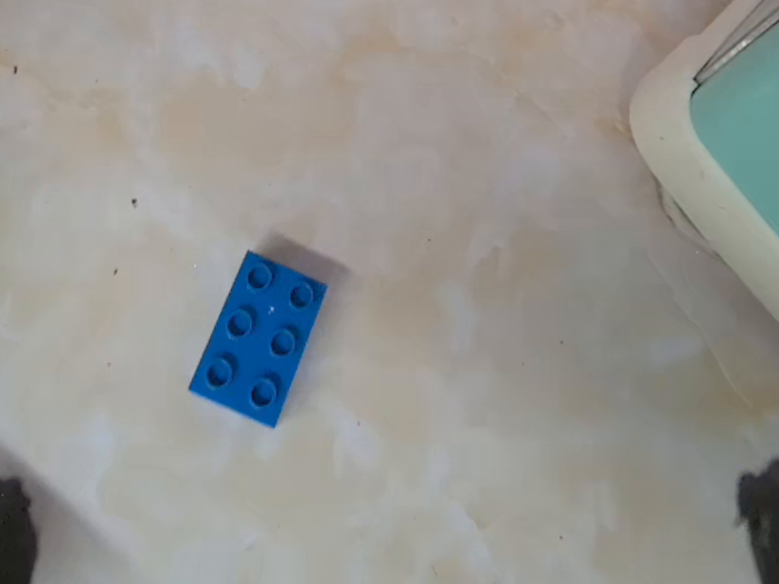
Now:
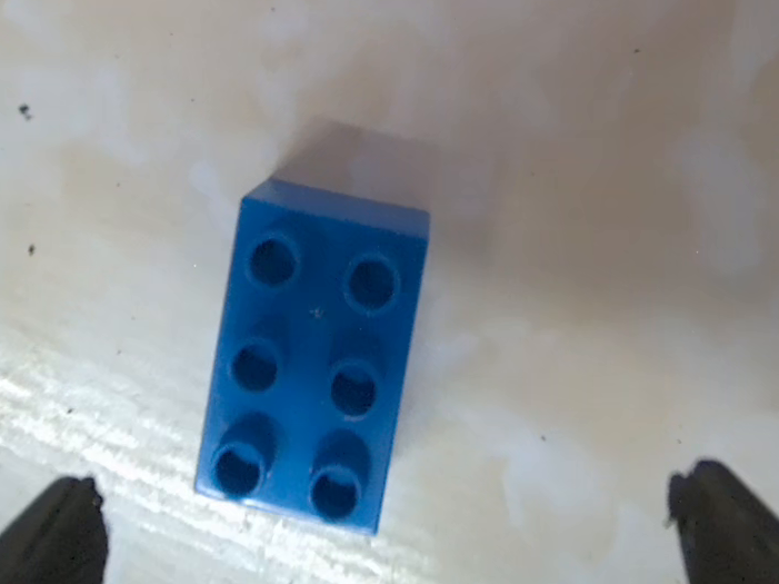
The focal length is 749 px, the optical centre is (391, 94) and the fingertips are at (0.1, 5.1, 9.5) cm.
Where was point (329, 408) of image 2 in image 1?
[268, 353]
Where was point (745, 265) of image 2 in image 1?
[464, 348]
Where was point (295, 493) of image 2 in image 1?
[241, 393]
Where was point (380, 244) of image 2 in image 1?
[307, 281]
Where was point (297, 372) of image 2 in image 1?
[256, 332]
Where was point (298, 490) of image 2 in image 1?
[243, 391]
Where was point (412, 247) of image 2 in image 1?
[320, 286]
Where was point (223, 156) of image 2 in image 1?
[228, 246]
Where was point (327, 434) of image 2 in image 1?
[262, 369]
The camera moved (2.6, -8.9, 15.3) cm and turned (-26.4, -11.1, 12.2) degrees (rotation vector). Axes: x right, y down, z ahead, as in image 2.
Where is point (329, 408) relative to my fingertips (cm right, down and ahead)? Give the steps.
Match in image 1: (268, 353)
Lens distortion: small
Corrected for the turn = (268, 353) rotated by (26.4, 11.1, -12.2) degrees = (436, 2)
Parallax in y = 2 − 408 = -406 px
Pixels from centre = 2 − 94 = -92 px
Depth = (focal length × move down − pixels from centre × move ahead) ÷ parallax = (749 × (-8.9) − (-92) × 15.3) ÷ (-406) = (-6666.1 − (-1407.6)) ÷ (-406) = -5258.5 ÷ (-406) = 13.0 cm
Right of the camera ≈ -1.1 cm
Down from the camera ≈ 5.1 cm
Offset = (right, down, depth) − fingertips = (-1.1, 5.1, 13.0) − (0.1, 5.1, 9.5) = (-1.2, 0.0, 3.5) cm
Between the fingers? no
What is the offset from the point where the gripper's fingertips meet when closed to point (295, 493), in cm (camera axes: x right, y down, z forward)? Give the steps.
Match in image 1: (241, 393)
Lens distortion: small
Corrected for the turn = (241, 393) rotated by (26.4, 11.1, -12.2) degrees = (420, 41)
Parallax in y = 41 − 493 = -452 px
Pixels from centre = 41 − 94 = -53 px
Depth = (focal length × move down − pixels from centre × move ahead) ÷ parallax = (749 × (-8.9) − (-53) × 15.3) ÷ (-452) = (-6666.1 − (-810.9)) ÷ (-452) = -5855.2 ÷ (-452) = 13.0 cm
Right of the camera ≈ -1.7 cm
Down from the camera ≈ 6.5 cm
Offset = (right, down, depth) − fingertips = (-1.7, 6.5, 13.0) − (0.1, 5.1, 9.5) = (-1.8, 1.4, 3.5) cm
Between the fingers? no
